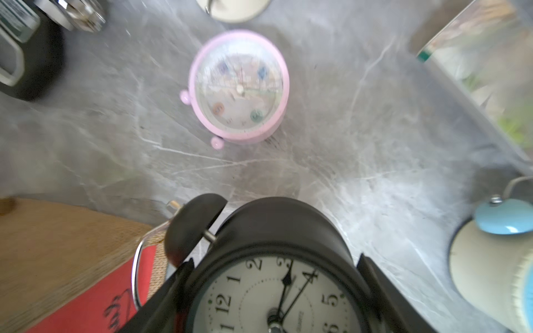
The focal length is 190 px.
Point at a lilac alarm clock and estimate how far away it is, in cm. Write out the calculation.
Pixel: (237, 93)
Endpoints: (197, 116), (283, 58)
Size in the image = √((283 - 197)² + (116 - 58)²) = 104 px
True size ≈ 8.3 cm
Depth = focal length × true size / size in the image = 190 × 8.3 / 104 = 15.2 cm
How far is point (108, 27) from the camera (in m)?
0.194
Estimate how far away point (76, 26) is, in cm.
19.1
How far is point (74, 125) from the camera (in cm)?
19.6
